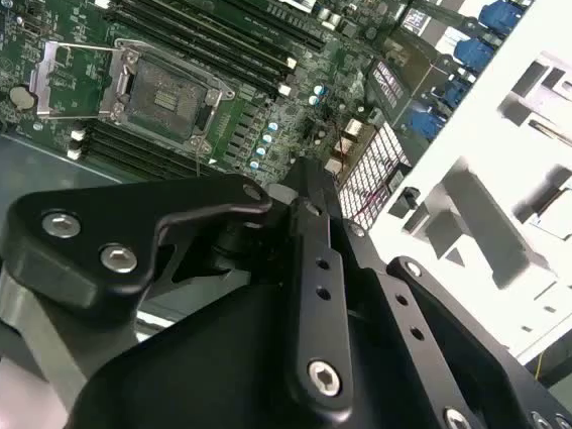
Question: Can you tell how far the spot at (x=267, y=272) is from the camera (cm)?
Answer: about 11.3 cm

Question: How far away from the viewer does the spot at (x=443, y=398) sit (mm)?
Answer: about 70 mm

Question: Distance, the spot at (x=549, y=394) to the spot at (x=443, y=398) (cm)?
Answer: about 3.8 cm

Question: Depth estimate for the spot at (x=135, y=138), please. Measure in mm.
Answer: about 358 mm

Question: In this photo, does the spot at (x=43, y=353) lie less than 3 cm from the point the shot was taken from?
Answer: no

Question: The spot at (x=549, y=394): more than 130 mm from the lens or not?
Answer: no

